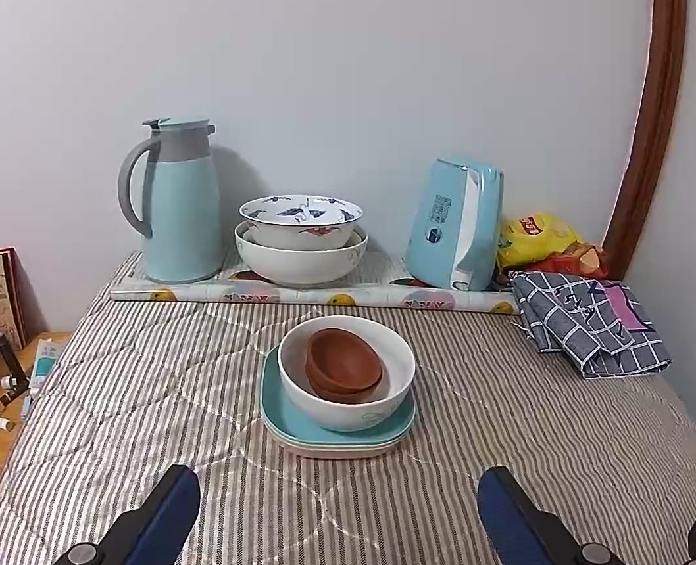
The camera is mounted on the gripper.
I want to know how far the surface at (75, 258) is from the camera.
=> It's 0.666 m away.
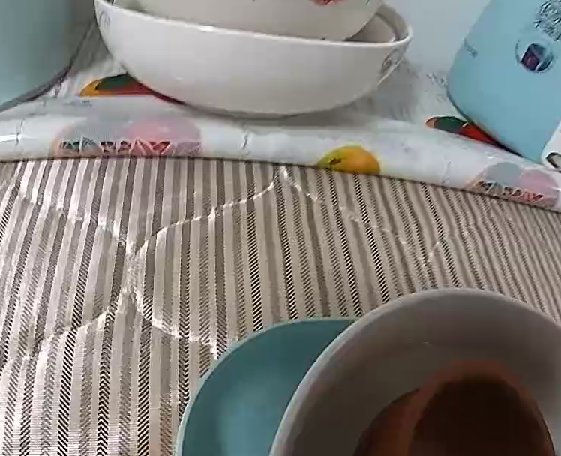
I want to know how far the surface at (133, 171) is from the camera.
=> It's 0.243 m away.
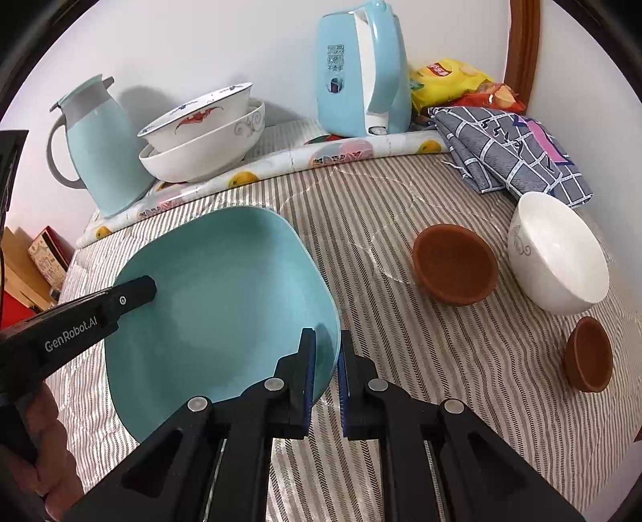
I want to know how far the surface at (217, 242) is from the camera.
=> It's 0.165 m away.
